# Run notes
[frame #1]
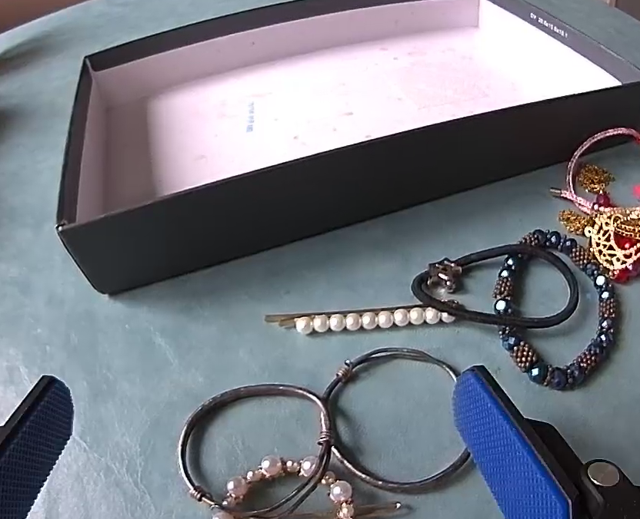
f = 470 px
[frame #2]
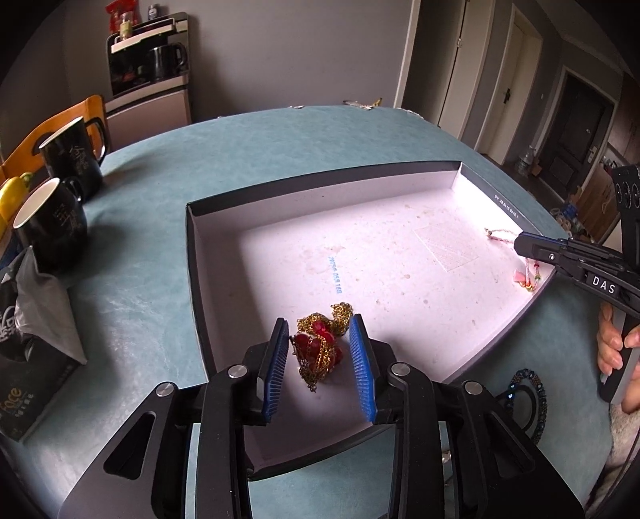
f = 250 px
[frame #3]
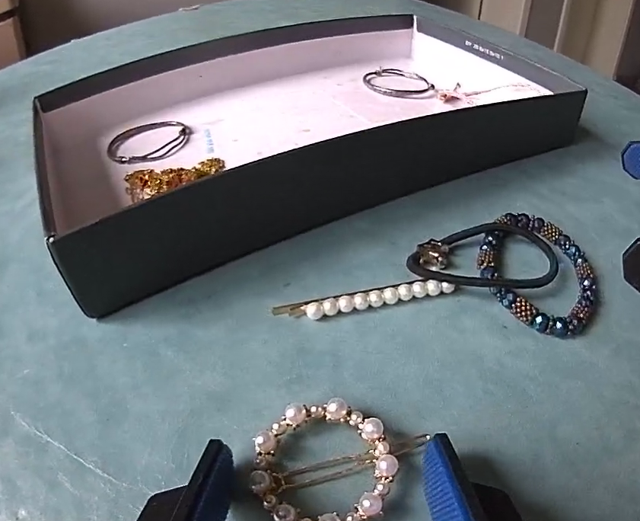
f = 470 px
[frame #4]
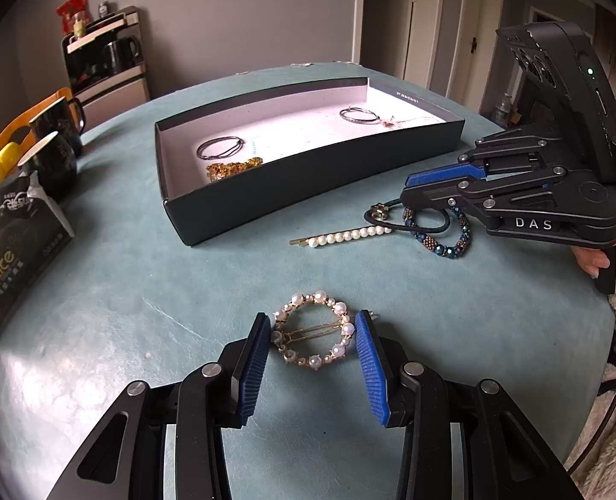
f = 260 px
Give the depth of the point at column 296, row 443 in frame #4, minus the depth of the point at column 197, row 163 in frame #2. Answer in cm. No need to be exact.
-18 centimeters
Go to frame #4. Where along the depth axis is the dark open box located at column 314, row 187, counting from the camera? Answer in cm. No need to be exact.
19 centimeters
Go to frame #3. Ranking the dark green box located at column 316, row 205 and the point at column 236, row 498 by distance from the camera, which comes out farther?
the dark green box located at column 316, row 205
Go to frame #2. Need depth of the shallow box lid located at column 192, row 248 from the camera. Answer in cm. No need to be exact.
14 centimeters
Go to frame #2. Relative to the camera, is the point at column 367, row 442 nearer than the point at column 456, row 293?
yes
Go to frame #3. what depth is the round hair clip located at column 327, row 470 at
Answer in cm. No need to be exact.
12 centimeters
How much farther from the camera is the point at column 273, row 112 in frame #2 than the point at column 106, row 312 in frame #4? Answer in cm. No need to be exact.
28 centimeters
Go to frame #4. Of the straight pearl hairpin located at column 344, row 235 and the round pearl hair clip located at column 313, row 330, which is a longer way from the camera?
the straight pearl hairpin
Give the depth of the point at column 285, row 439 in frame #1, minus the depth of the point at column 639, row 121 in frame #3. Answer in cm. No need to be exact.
-20 centimeters
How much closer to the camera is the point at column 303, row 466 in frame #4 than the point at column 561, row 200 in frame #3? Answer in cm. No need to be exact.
14 centimeters
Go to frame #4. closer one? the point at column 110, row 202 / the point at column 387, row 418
the point at column 387, row 418
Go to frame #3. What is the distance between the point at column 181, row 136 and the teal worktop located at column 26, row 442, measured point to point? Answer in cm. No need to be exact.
19 centimeters
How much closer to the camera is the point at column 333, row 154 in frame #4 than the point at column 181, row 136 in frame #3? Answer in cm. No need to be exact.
8 centimeters
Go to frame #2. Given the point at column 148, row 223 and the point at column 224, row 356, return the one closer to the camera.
the point at column 224, row 356
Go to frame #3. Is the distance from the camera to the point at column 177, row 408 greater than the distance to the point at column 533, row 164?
no
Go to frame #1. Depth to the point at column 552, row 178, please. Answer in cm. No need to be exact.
21 centimeters
